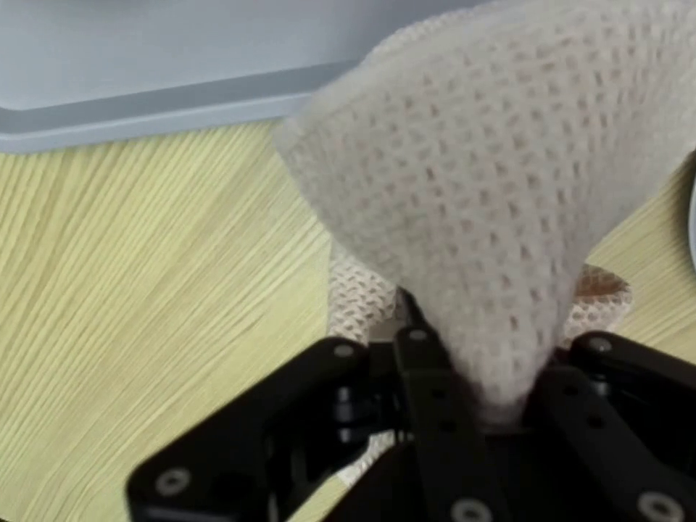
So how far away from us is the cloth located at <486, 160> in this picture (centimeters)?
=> approximately 11.0 cm
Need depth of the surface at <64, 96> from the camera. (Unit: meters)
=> approximately 0.289 m
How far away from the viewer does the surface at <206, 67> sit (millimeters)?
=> approximately 275 mm
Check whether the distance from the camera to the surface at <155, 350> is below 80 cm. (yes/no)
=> yes
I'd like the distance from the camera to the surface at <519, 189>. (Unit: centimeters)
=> approximately 11.0 cm
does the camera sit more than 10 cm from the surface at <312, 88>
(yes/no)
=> yes
